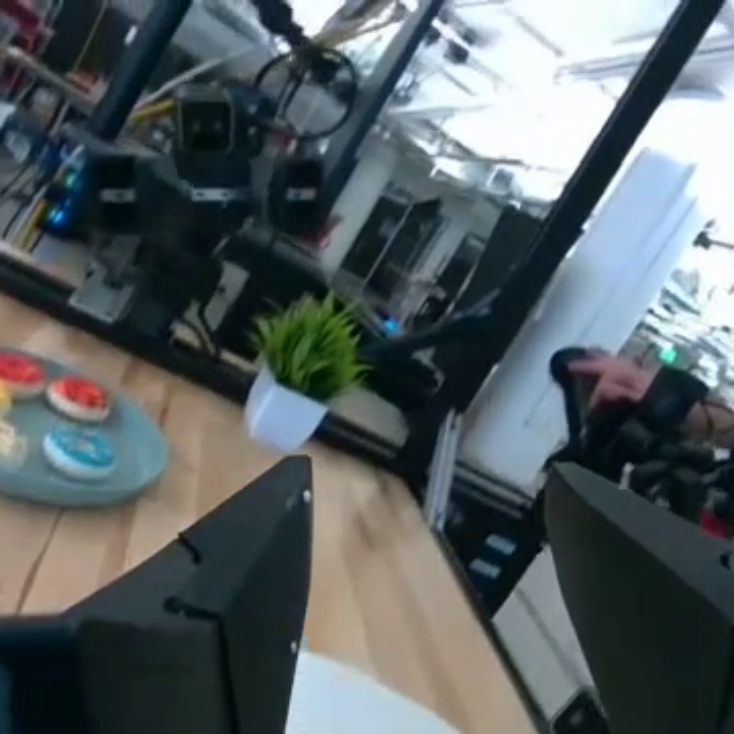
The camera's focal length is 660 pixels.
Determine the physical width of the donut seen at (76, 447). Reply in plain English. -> I'd put it at 4.2 cm.
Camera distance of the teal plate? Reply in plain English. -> About 37.9 cm from the camera.
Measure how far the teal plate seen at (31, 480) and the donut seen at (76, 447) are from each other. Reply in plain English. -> Somewhere around 4.7 cm.
